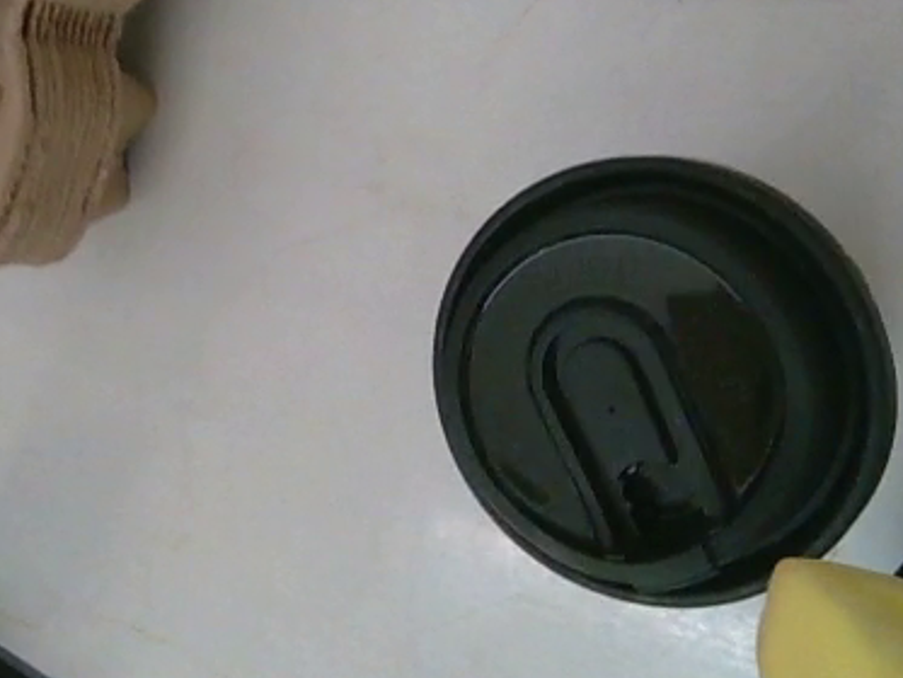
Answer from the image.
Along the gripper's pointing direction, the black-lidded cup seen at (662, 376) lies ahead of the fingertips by 0.074 metres.
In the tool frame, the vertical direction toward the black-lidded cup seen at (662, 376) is down.
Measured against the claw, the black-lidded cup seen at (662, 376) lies right.
